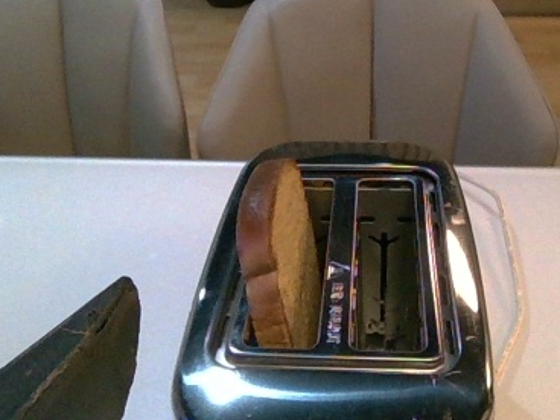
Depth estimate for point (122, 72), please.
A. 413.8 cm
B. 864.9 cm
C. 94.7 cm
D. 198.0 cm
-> C.
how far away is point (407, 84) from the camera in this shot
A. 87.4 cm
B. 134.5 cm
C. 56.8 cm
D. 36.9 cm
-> A.
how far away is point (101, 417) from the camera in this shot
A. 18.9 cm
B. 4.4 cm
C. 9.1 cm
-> C.
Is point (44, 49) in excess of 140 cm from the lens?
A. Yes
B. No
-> B.
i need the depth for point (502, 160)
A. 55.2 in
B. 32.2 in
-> B.
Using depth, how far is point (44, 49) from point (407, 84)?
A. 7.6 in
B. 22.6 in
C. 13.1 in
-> B.
